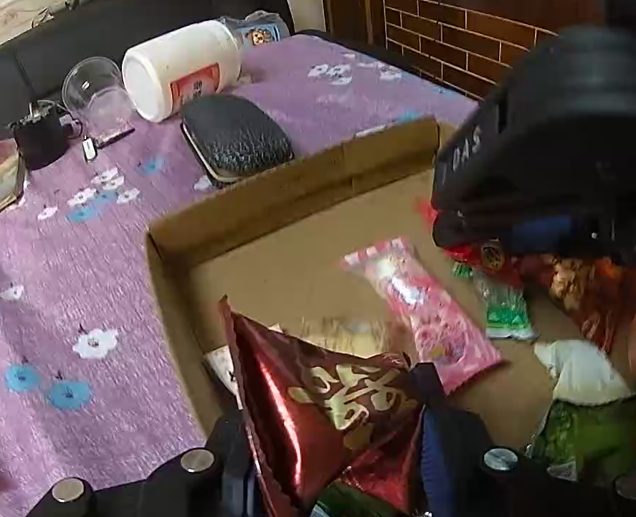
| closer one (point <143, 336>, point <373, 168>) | point <143, 336> |
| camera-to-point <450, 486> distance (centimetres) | 7.1 |
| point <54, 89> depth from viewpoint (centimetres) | 111.7 |
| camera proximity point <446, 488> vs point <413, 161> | point <446, 488> |
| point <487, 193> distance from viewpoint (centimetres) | 11.3 |
